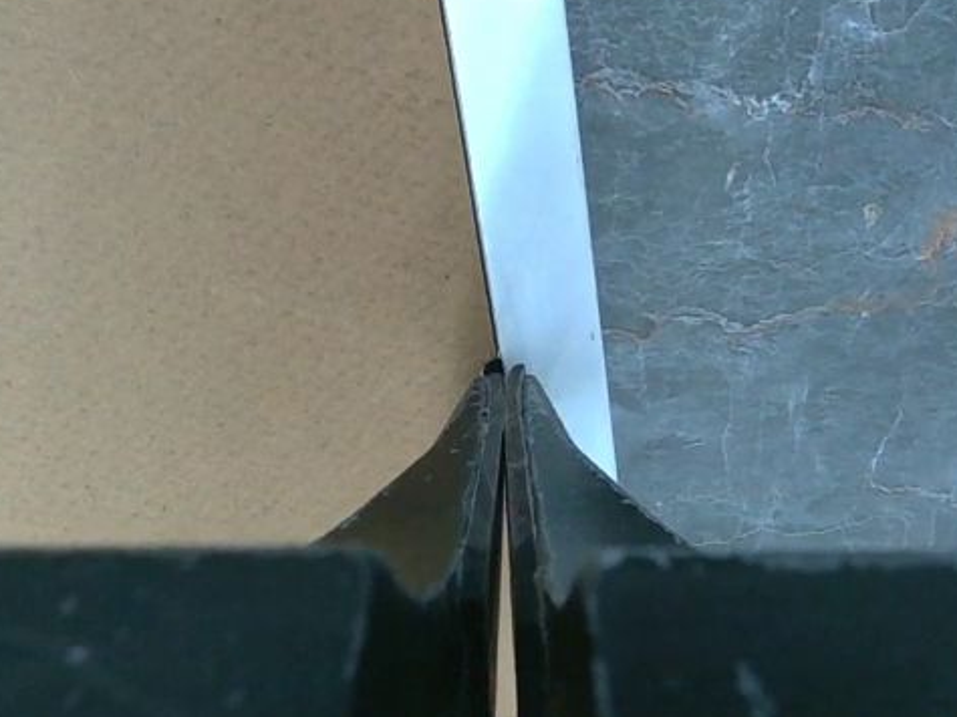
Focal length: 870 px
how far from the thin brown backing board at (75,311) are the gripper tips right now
Around 7.4 centimetres.
